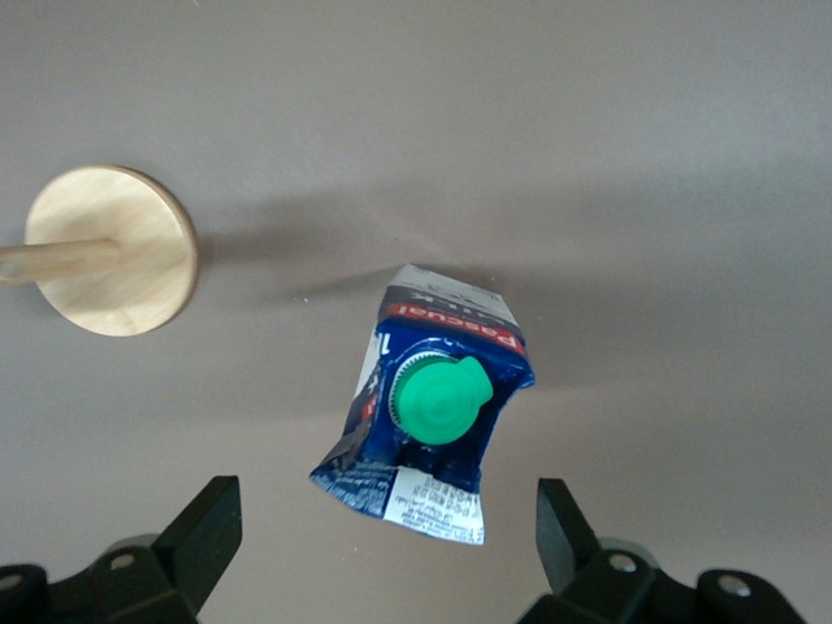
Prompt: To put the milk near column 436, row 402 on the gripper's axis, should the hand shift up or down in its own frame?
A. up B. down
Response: A

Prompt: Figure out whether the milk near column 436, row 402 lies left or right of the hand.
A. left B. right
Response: B

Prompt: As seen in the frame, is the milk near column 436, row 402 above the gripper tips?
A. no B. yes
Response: B

